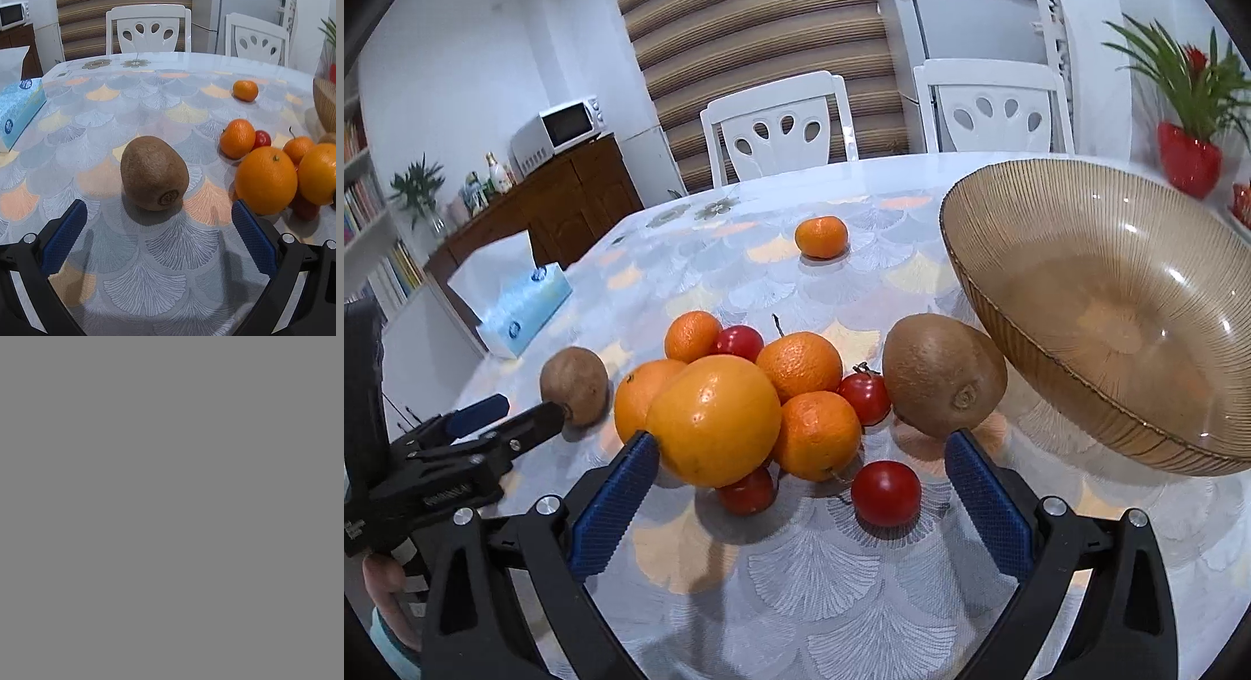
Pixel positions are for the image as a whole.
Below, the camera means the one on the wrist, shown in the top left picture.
Q: open gripper how much for the lone kiwi at x=154, y=173?
A: Approx. 49 mm.
Q: what's the real distance the lone kiwi at x=154, y=173 to the table at x=146, y=265
A: Approx. 68 mm.
